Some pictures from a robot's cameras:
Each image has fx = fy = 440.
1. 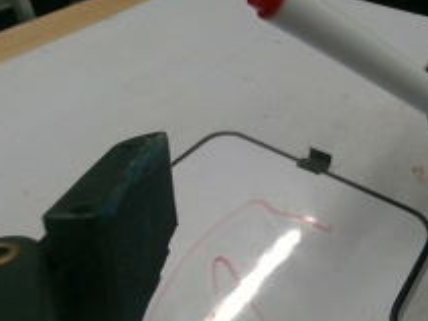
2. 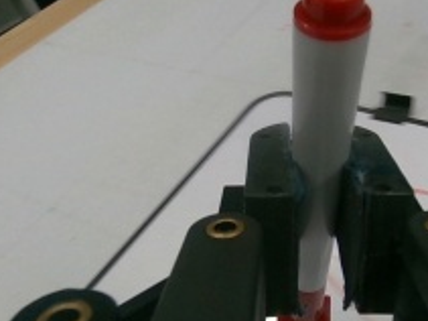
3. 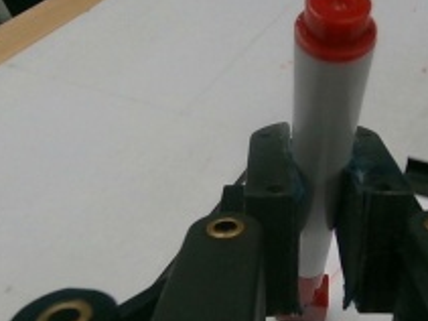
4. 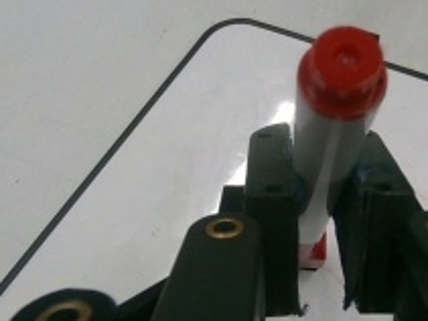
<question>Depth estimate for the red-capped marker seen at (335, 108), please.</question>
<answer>About 2.7 in from the camera.</answer>
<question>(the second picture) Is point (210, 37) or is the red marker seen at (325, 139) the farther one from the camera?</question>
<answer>My answer is point (210, 37).</answer>
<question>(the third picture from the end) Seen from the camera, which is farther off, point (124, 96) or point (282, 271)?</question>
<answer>Point (124, 96) is deeper.</answer>
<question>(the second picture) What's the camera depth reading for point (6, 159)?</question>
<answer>Somewhere near 10.6 in.</answer>
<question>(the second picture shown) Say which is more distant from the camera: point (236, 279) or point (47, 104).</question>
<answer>Point (47, 104) is further.</answer>
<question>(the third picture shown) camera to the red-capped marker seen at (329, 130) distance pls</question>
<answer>It's about 3.2 in away.</answer>
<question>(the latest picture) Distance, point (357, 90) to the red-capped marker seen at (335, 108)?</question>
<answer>Approximately 0.2 in.</answer>
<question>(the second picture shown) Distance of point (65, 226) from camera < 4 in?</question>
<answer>nope</answer>
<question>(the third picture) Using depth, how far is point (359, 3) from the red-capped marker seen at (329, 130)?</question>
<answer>About 0.9 in apart.</answer>
